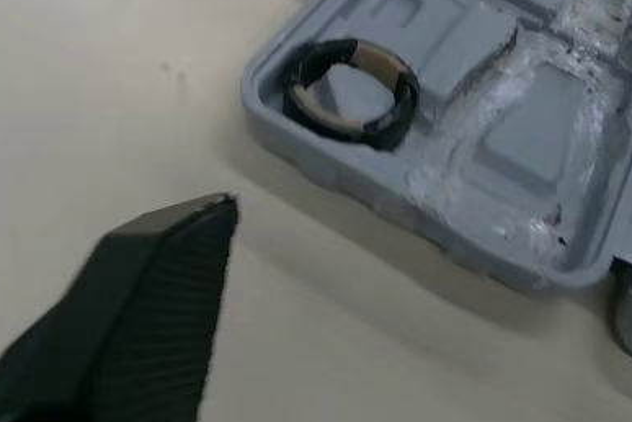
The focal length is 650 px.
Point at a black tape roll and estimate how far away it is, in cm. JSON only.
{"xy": [311, 61], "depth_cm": 20.5}
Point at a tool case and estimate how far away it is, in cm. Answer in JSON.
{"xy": [598, 76], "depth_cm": 24.1}
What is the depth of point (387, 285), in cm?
18.3
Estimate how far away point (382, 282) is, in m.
0.18
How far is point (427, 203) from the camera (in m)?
0.17
